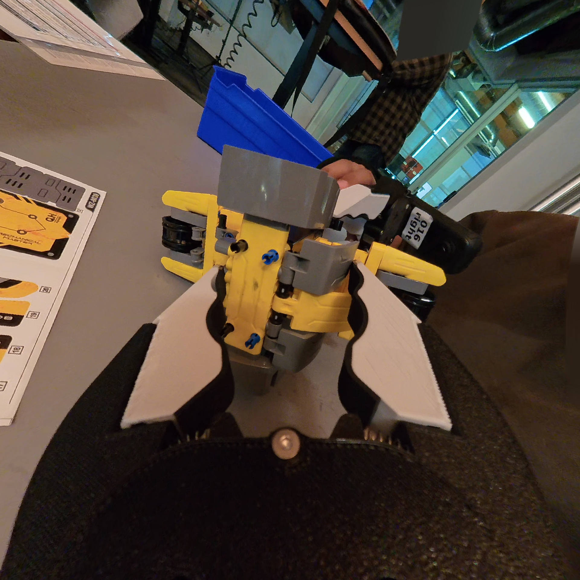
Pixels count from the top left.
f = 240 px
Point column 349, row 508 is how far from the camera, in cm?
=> 4.3 centimeters
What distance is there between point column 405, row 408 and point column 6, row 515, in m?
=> 0.149 meters
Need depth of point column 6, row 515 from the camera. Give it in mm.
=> 91 millimeters
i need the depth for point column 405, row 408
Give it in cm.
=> 6.3 centimeters
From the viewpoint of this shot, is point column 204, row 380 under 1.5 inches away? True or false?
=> false
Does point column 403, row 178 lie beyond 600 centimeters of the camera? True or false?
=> false
